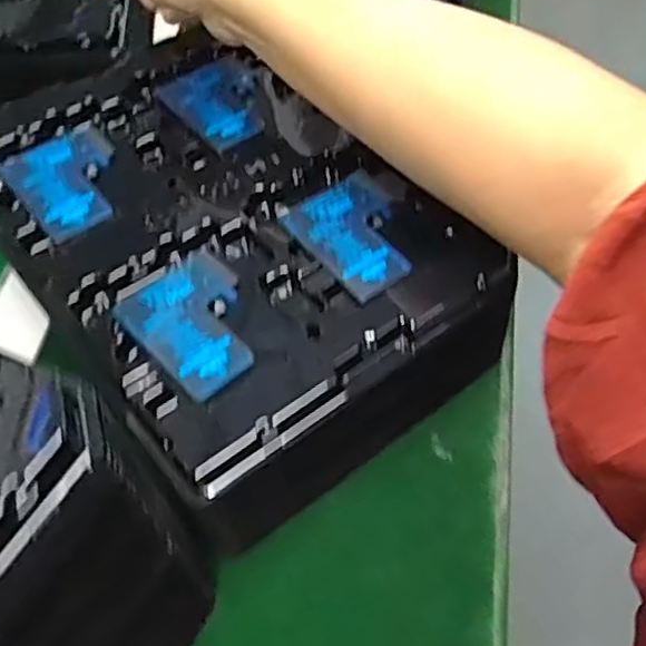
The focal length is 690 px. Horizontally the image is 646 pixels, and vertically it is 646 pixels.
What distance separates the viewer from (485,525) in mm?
363

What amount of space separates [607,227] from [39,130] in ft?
1.139

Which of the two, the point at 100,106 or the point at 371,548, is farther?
the point at 100,106

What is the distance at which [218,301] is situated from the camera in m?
0.368

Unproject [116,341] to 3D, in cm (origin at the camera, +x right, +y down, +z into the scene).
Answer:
(-10.1, 1.1, 35.5)

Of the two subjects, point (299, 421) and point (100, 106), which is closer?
point (299, 421)

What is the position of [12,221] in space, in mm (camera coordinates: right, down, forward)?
(-169, -54, 412)

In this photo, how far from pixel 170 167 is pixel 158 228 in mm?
55

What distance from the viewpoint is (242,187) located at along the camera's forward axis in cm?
40.6

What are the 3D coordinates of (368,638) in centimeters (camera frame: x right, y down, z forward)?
(2.2, 15.9, 33.2)

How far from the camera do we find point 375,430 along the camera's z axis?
0.511 m

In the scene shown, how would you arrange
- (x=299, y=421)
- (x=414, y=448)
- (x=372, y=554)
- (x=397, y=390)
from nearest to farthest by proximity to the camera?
(x=299, y=421), (x=372, y=554), (x=414, y=448), (x=397, y=390)

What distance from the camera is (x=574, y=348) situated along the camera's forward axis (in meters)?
0.271

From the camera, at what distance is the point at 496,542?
1.169 feet

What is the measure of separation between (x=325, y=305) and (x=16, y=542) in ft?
0.616

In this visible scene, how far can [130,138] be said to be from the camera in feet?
1.469

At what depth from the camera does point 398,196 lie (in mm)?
399

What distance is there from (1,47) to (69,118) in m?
0.149

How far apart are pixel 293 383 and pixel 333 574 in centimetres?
10.8

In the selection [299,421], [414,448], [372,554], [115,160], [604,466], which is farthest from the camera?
[115,160]

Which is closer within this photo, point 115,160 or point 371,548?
point 371,548

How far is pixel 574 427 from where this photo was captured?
0.284 metres
